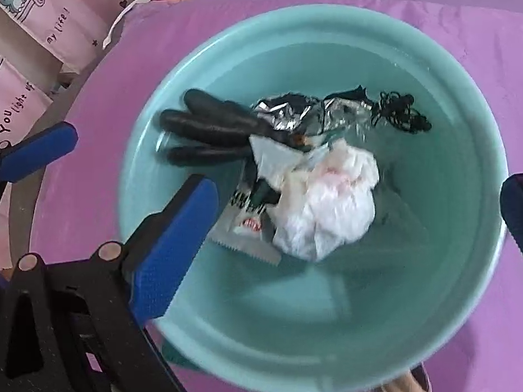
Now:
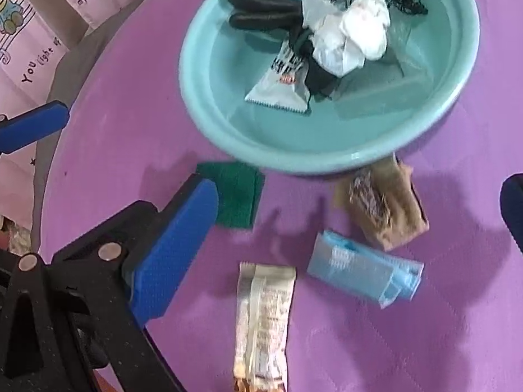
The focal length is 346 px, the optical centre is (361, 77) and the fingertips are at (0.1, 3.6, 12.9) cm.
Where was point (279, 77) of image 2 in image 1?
[242, 217]
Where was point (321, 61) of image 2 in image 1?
[286, 247]
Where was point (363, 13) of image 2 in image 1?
[338, 182]
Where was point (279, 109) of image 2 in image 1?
[247, 256]
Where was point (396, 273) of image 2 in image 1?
out of view
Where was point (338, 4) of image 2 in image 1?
[306, 130]
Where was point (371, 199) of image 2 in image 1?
[367, 390]
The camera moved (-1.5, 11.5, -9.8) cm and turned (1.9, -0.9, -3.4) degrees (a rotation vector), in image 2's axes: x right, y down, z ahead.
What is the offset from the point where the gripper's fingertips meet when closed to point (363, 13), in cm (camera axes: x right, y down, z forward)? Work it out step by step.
In image 1: (338, 182)
Lens distortion: small
With the camera's turn undone = (338, 182) rotated by (-1.9, 0.9, 3.4) degrees = (337, 193)
Disparity in y = 193 - 13 = 180 px
Pixels from centre = 193 - 77 = 116 px
Depth = (focal length * move down - pixels from centre * move ahead) / disparity = (346 * 11.5 - 116 * (-9.8)) / 180 = (3979 - (-1136.8)) / 180 = 5115.8 / 180 = 28.4 cm
Right of the camera = (x - centre x) * depth / focal length = (363 - 361) * 28.4 / 346 = 0.2 cm
Down from the camera = (y - centre y) * depth / focal length = (13 - 77) * 28.4 / 346 = -5.3 cm
Offset = (right, down, depth) - fingertips = (0.2, -5.3, 28.4) - (0.1, 3.6, 12.9) = (0.1, -8.9, 15.5) cm
Between the fingers? no
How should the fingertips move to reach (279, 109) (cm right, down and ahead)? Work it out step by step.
In image 1: (247, 256)
Lens distortion: too large to triangulate
Depth ~ 35.0 cm
Right of the camera = (x - centre x) * depth / focal length = (279 - 361) * 35.0 / 346 = -8.3 cm
Down from the camera = (y - centre y) * depth / focal length = (109 - 77) * 35.0 / 346 = 3.2 cm
Offset = (right, down, depth) - fingertips = (-8.3, 3.2, 35.0) - (0.1, 3.6, 12.9) = (-8.4, -0.4, 22.1) cm
Between the fingers? no
